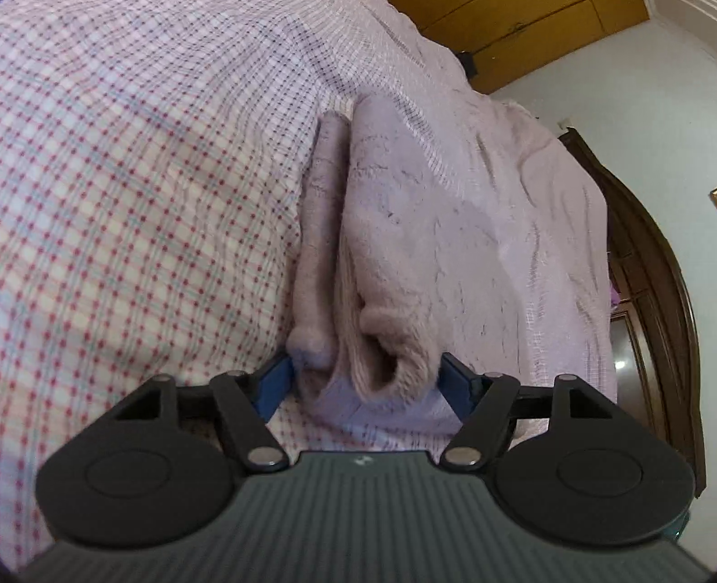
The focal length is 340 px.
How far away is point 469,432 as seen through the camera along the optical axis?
71 millimetres

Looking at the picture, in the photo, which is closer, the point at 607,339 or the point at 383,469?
the point at 383,469

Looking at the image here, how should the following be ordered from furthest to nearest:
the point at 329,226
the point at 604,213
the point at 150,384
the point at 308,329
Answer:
the point at 604,213, the point at 329,226, the point at 308,329, the point at 150,384

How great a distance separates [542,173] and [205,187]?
140.4cm

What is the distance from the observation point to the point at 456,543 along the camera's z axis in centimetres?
4.3

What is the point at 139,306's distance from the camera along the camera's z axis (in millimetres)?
98

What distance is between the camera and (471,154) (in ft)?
2.349

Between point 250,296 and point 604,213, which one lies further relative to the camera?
point 604,213

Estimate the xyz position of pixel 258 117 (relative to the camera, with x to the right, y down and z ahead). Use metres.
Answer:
(-0.056, -0.097, 0.168)

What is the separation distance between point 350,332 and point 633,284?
1771 millimetres

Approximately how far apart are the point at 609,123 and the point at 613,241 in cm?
101.2

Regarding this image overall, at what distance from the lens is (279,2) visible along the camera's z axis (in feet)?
0.808

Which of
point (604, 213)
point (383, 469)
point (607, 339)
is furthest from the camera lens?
point (604, 213)

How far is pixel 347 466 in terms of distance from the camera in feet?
0.201

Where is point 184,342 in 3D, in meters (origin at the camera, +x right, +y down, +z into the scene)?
(-0.062, 0.018, 0.110)

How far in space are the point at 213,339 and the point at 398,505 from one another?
9.5 centimetres

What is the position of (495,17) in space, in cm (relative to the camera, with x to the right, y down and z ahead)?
(109.0, -220.4, 192.7)

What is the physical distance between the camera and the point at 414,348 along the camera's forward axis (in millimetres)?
121

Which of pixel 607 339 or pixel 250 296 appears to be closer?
pixel 250 296

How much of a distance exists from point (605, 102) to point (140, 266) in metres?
2.863

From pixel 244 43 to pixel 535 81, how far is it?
3123 mm

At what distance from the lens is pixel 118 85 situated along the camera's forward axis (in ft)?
0.325

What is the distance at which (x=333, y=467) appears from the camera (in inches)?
2.41
